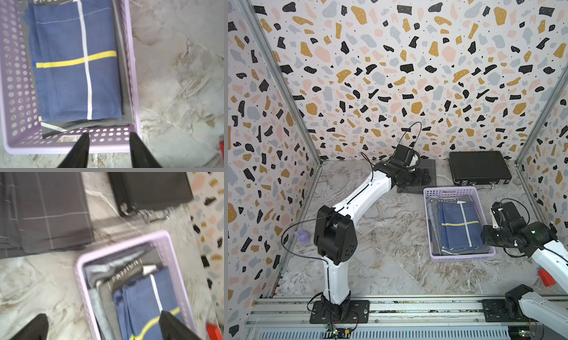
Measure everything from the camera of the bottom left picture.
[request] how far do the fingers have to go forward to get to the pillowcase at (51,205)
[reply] 211 mm.
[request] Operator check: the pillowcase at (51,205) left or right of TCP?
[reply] Left.
